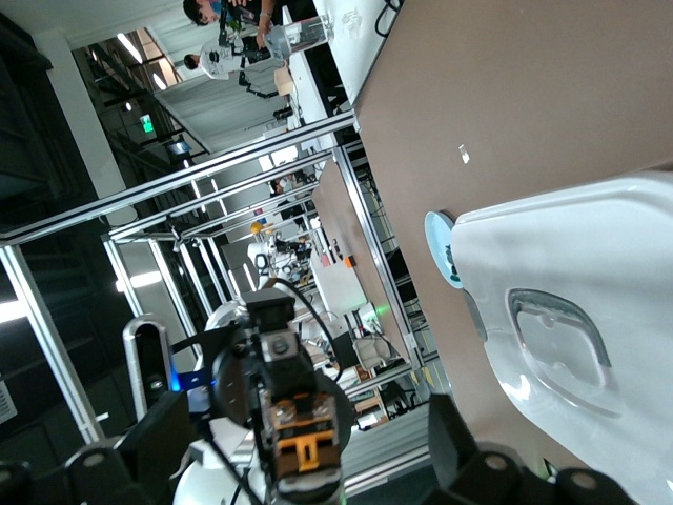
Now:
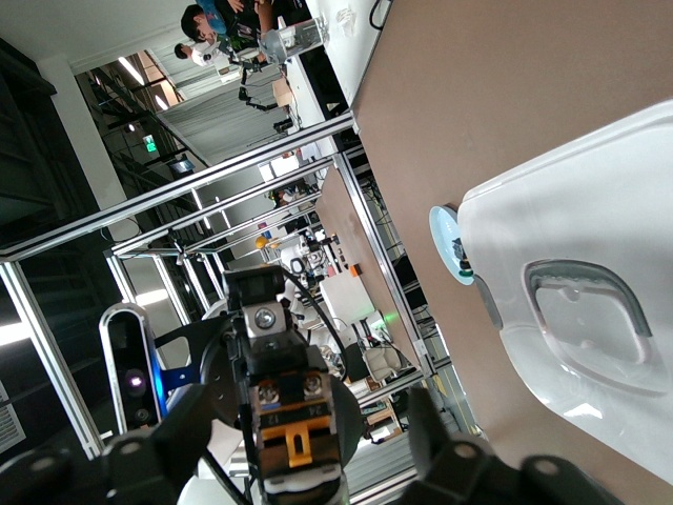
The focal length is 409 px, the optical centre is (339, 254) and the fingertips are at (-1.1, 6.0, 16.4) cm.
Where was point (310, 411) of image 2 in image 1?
[318, 426]
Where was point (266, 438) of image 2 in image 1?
[282, 446]
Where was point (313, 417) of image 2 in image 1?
[320, 431]
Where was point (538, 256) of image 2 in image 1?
[520, 284]
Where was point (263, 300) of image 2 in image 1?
[278, 328]
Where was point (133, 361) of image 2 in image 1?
[154, 367]
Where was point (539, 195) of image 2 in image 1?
[523, 232]
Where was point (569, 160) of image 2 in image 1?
[549, 209]
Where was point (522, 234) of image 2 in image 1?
[506, 262]
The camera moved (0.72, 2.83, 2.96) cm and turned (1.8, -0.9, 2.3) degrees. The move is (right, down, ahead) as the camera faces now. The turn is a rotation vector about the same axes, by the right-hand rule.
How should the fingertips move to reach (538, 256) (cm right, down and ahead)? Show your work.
Same point in image 1: (520, 284)
Lens distortion: small
Corrected for the turn = (520, 284) rotated by (-1.8, 0.9, -2.3) degrees = (530, 290)
Parallax in y = 290 - 256 = 34 px
Pixels from centre = 290 - 254 = 36 px
Depth = (focal length * move down - pixels from centre * move ahead) / parallax = (409 * 2.83 - 36 * 2.96) / 34 = (1157.47 - 106.56) / 34 = 1050.91 / 34 = 30.9 cm
Right of the camera ≈ 15.2 cm
Down from the camera ≈ 0.2 cm
From the fingertips = (right, down, depth) - fingertips = (15.2, 0.2, 30.9) - (-1.1, 6.0, 16.4) = (16.3, -5.8, 14.5) cm
Is that point where the fingertips would close? no
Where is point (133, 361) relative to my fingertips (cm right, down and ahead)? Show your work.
Same point in image 1: (154, 367)
Lens distortion: small
Corrected for the turn = (154, 367) rotated by (-1.8, 0.9, -2.3) degrees = (165, 387)
Parallax in x = 165 - 133 = 32 px
Pixels from centre = 165 - 339 = -174 px
Depth = (focal length * move right - pixels from centre * move ahead) / parallax = (409 * 0.72 - (-174) * 2.96) / 32 = (294.48 - (-515.04)) / 32 = 809.52 / 32 = 25.3 cm
Right of the camera ≈ -12.9 cm
Down from the camera ≈ 6.7 cm
From the fingertips = (right, down, depth) - fingertips = (-12.9, 6.7, 25.3) - (-1.1, 6.0, 16.4) = (-11.8, 0.7, 8.9) cm
Is that point where the fingertips would close? no
